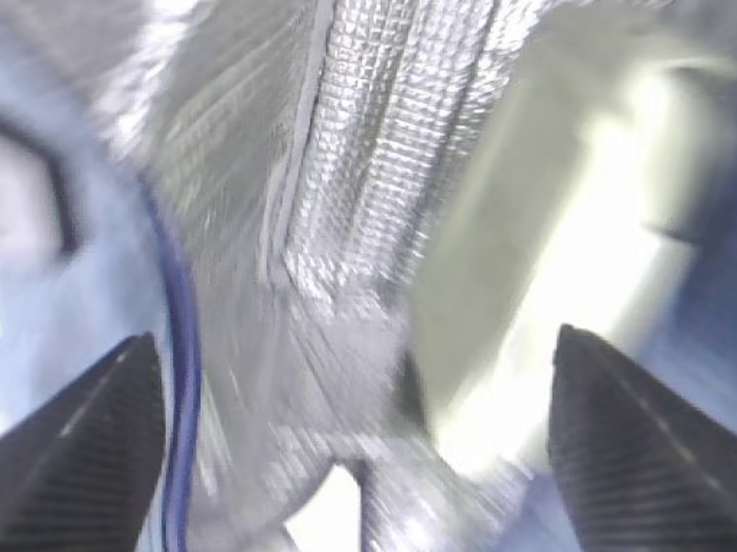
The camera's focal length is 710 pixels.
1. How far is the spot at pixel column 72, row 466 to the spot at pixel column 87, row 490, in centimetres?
Measured point to point, the spot at pixel column 72, row 466 and the spot at pixel column 87, row 490 are 0.6 cm apart.
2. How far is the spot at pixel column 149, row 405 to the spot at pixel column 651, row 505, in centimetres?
Measured point to point, the spot at pixel column 149, row 405 and the spot at pixel column 651, row 505 are 7.3 cm apart.
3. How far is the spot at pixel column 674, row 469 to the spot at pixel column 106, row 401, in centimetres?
Measured point to point, the spot at pixel column 674, row 469 and the spot at pixel column 106, row 401 are 7.1 cm apart.
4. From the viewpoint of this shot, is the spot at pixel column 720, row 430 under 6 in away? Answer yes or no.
yes
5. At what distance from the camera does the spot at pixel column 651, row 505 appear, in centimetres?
From the lens, the spot at pixel column 651, row 505 is about 8.7 cm away.
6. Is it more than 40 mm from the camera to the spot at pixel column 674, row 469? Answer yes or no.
yes
